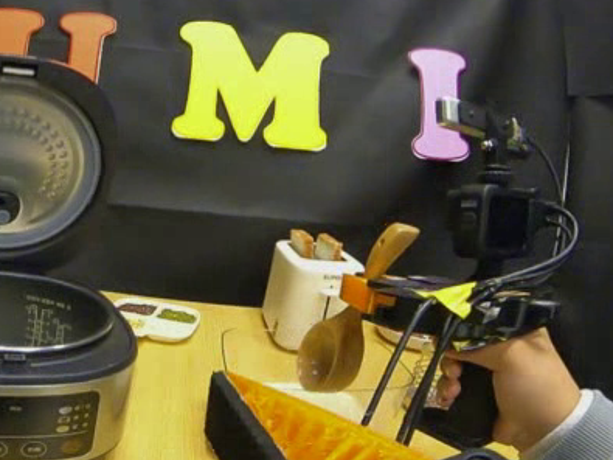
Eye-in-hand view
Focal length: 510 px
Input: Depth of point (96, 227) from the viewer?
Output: 19.5 inches
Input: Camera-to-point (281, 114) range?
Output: 40.6 inches
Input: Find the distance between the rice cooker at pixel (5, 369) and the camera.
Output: 11.4 inches
